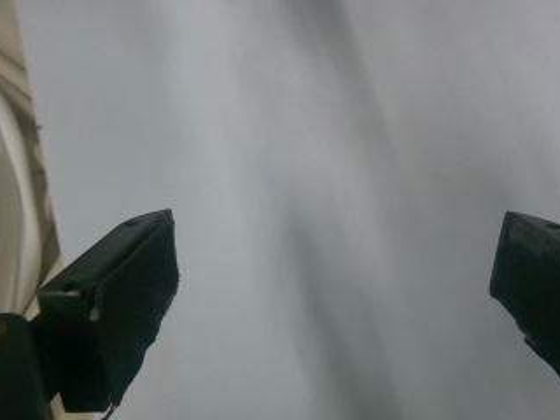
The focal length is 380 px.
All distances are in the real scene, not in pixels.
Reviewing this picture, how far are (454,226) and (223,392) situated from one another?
0.403 ft

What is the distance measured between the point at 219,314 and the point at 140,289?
0.338 feet

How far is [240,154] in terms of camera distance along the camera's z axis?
17.9 cm

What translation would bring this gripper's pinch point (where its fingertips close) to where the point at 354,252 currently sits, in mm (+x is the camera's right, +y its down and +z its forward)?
(19, 12, 54)

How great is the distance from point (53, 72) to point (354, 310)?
0.189m

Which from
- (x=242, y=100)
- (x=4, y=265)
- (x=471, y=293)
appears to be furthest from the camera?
(x=4, y=265)

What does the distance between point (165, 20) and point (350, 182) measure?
0.412ft

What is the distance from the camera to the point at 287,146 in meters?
0.177

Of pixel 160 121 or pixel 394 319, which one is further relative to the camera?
pixel 160 121

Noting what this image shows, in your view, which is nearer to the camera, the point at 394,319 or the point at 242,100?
the point at 394,319

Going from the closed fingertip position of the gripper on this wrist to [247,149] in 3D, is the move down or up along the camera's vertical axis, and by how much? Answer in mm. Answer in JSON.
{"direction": "up", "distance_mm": 35}

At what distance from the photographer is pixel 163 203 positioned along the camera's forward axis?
18.0 centimetres

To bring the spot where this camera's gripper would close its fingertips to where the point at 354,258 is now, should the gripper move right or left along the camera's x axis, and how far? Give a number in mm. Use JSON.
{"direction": "right", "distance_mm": 19}

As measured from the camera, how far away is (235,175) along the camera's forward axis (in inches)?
6.99

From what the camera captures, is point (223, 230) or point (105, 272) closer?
point (105, 272)

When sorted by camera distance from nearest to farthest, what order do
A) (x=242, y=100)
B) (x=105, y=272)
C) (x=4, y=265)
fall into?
(x=105, y=272), (x=242, y=100), (x=4, y=265)

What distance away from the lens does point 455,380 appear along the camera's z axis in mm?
153

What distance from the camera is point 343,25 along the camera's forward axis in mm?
183

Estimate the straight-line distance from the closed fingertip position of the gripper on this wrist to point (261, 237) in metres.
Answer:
0.064

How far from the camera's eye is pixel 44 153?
7.51 inches

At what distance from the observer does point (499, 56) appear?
6.77 inches

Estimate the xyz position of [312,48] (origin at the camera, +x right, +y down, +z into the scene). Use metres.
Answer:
(0.016, -0.078, 0.183)

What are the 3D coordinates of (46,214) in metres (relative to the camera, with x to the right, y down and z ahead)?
(-0.143, 0.003, 0.239)

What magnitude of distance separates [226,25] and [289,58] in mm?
37

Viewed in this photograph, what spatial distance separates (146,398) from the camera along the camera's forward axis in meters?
0.167

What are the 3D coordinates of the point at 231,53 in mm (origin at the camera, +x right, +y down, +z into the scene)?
(-23, -77, 187)

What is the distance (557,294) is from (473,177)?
0.102 metres
